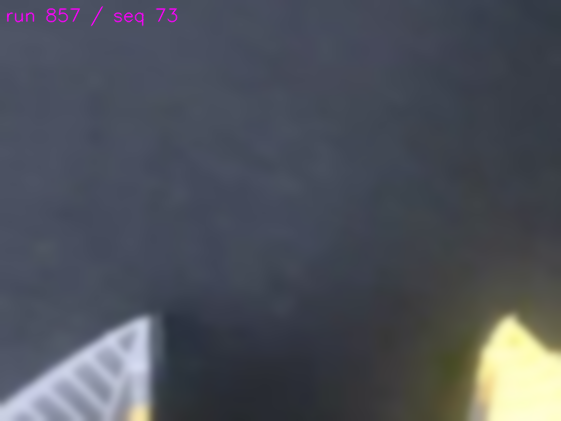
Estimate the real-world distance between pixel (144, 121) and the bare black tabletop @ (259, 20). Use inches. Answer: 1 inch
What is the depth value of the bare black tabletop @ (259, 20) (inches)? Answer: 5 inches
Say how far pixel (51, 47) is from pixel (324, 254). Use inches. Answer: 2 inches
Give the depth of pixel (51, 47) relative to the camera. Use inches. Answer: 5 inches
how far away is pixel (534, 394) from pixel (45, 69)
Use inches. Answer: 3 inches
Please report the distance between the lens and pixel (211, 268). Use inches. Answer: 5 inches
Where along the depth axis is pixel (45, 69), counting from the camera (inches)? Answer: 5 inches
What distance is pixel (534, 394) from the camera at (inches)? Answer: 4 inches
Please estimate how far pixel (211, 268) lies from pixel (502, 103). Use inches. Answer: 2 inches
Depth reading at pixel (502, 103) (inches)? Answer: 5 inches
